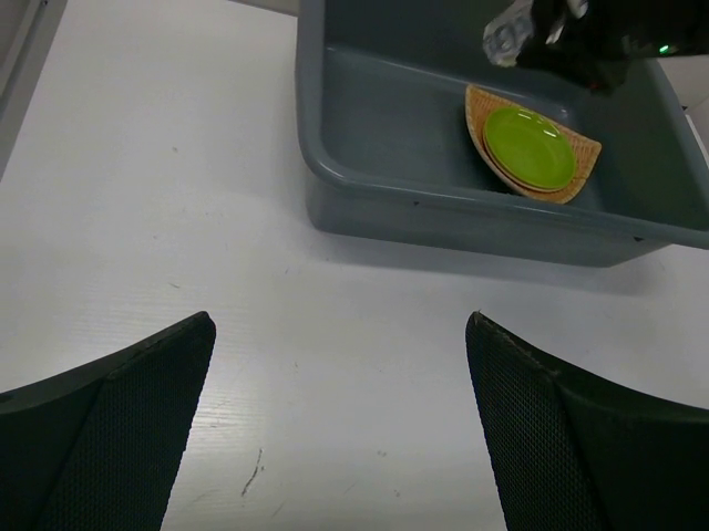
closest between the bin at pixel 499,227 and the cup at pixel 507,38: The cup
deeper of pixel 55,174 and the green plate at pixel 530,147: The green plate at pixel 530,147
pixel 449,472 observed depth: 43 centimeters
